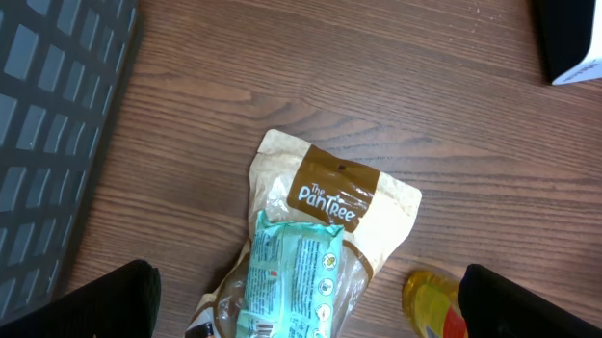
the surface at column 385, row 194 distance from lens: 276 millimetres
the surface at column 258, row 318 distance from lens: 248 millimetres
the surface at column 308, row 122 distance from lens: 309 millimetres
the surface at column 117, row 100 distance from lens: 292 millimetres
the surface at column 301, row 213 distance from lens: 270 millimetres
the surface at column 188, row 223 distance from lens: 297 millimetres
